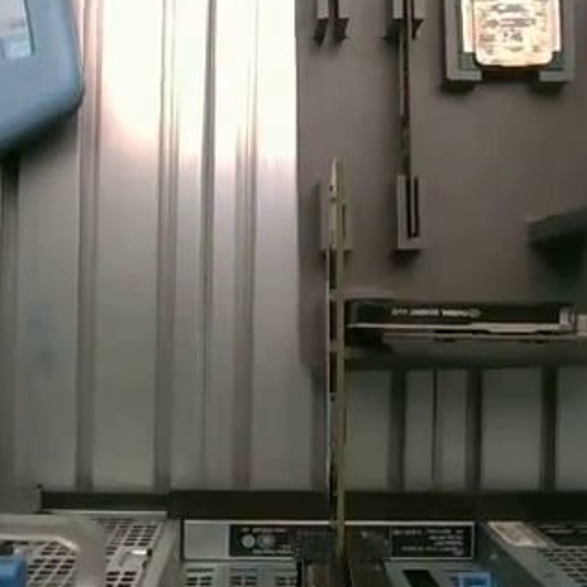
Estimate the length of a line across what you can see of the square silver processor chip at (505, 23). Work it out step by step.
True span ~ 4.1 cm
Edges: (473, 23), (554, 23)
Apparent span = 554 - 473 = 81 px
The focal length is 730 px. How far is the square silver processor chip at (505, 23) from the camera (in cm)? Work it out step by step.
Depth = focal length * true span / apparent span = 730 * 4.1 / 81 = 37.0 cm
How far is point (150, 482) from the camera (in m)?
0.366
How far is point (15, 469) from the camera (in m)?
0.363
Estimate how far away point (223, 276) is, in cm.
36.9
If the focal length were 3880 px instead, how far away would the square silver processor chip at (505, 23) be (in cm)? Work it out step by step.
Depth = focal length * true span / apparent span = 3880 * 4.1 / 81 = 196.4 cm
